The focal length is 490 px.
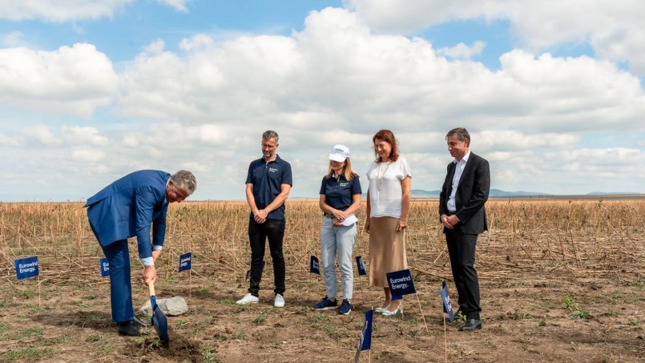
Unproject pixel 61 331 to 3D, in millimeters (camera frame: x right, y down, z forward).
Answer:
(-2274, 1309, 4238)

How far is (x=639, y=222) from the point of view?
15195 millimetres

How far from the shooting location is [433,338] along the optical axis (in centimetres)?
400

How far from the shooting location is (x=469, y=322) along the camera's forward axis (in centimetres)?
420

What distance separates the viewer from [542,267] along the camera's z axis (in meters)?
7.39

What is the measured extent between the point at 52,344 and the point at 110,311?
1154 mm

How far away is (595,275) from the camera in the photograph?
697cm

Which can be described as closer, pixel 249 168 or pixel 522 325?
pixel 522 325

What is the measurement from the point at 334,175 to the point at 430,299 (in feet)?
6.42

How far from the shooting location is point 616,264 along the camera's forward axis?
7.45 m

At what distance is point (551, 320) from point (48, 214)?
49.2ft

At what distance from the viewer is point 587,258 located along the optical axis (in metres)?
8.05

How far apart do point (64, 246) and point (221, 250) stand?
144 inches

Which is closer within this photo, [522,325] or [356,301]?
[522,325]

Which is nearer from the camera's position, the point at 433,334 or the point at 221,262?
the point at 433,334

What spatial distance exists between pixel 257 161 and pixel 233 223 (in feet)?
25.4

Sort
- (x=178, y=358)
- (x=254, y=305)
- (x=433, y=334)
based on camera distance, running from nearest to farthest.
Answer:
(x=178, y=358) < (x=433, y=334) < (x=254, y=305)

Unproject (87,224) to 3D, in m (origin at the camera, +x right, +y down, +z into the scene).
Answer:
(-6.76, 1.25, 14.00)

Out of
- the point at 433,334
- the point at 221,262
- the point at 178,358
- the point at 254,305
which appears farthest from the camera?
the point at 221,262

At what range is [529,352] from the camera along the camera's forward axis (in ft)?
12.0

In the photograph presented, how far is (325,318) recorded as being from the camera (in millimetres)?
4621

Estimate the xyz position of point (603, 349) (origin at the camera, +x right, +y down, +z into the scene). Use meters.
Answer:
(2.12, 1.27, 3.68)

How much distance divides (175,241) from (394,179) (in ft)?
25.8
